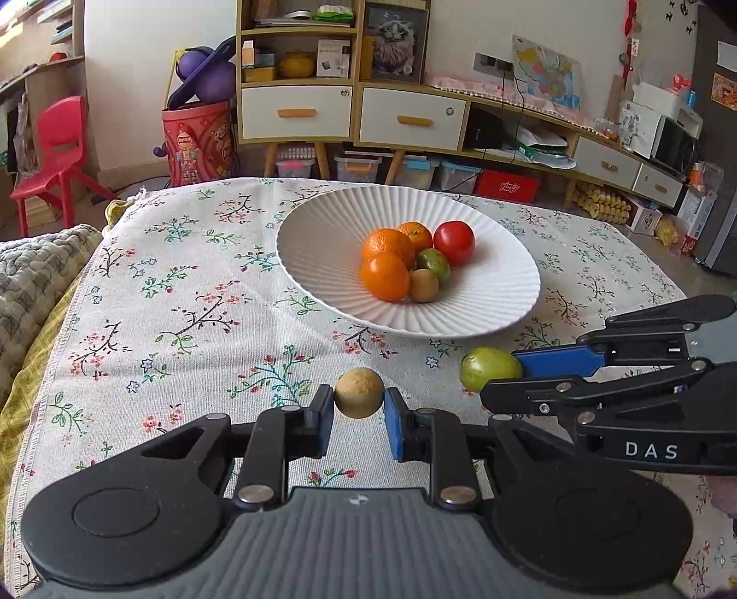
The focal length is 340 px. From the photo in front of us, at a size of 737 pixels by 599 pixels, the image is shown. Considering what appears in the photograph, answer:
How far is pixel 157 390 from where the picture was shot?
0.185 metres

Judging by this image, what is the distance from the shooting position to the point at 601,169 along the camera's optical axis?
1.165 meters

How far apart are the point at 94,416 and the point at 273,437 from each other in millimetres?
164

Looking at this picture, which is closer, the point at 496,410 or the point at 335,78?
the point at 496,410

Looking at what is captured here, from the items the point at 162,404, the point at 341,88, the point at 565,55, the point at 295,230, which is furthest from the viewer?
the point at 565,55

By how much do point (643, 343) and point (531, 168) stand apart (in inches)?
51.60

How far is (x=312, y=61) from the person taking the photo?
0.960 m

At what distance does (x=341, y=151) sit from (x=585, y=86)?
1266 mm

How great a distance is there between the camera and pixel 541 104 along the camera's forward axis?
3.393 ft

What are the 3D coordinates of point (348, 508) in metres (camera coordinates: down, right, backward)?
(0.036, -0.002, -0.057)

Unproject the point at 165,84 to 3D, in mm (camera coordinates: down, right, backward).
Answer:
(-933, -781, -990)

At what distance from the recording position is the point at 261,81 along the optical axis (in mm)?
871

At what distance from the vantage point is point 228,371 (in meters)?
0.204

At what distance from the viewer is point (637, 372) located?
230 millimetres

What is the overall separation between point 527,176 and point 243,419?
1.472 metres

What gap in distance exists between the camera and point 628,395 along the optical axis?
0.095 m

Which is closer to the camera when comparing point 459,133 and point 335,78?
point 335,78

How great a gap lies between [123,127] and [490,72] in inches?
62.47

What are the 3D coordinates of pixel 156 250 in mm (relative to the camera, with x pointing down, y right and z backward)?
(-62, -193, -283)

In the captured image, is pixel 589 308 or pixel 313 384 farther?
pixel 589 308

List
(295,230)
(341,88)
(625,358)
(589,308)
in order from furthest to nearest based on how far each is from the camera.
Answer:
(341,88) → (589,308) → (295,230) → (625,358)

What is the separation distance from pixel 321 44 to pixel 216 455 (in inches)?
50.59

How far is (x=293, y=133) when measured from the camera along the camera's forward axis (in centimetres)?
101.4
